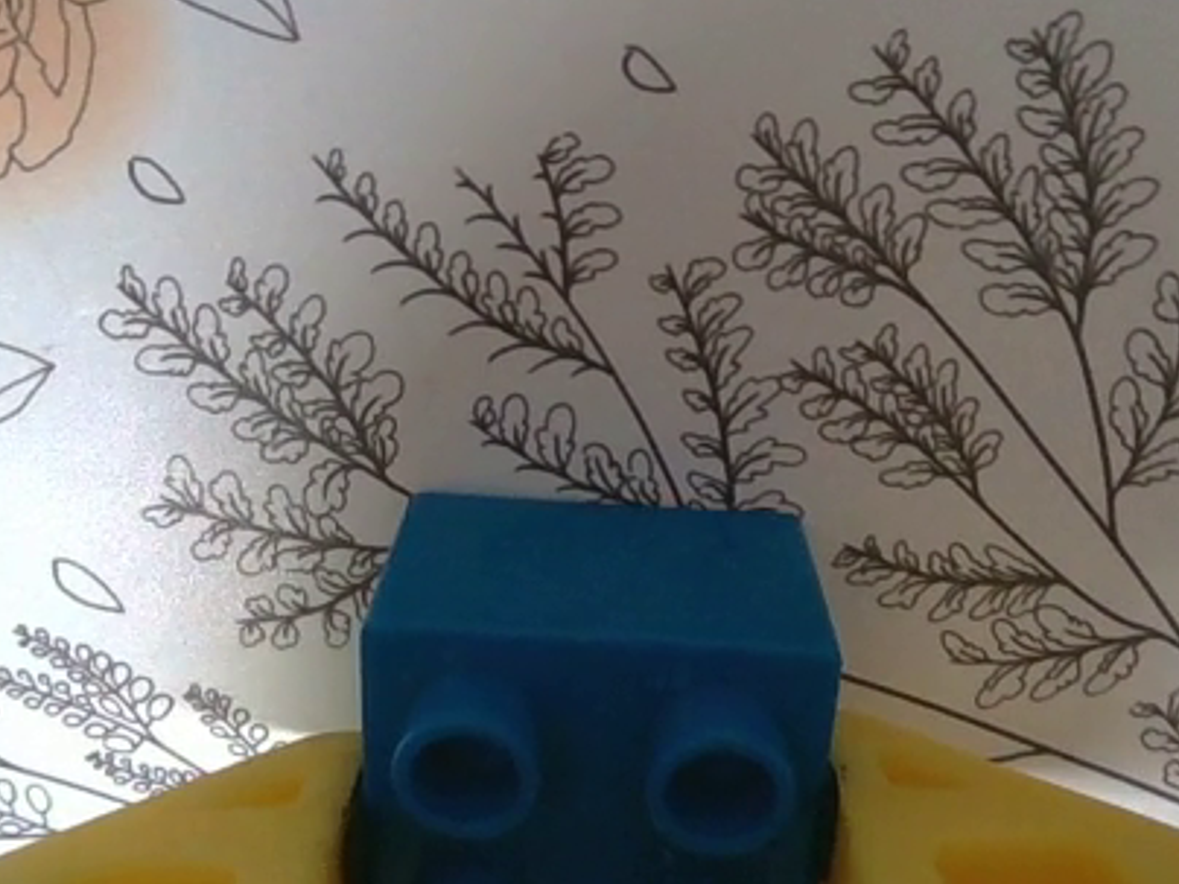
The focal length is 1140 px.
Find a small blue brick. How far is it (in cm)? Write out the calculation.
Location: (599, 713)
Edges: (363, 754), (833, 780)
Span in the image = √((833 − 363)² + (780 − 754)²) = 471 px
Actual span ≈ 3.2 cm
Distance from the camera = focal length × actual span ÷ span in the image = 1140 × 3.2 ÷ 471 = 7.7 cm
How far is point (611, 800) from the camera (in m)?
0.077
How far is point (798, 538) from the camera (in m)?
0.087
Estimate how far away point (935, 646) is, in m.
0.094
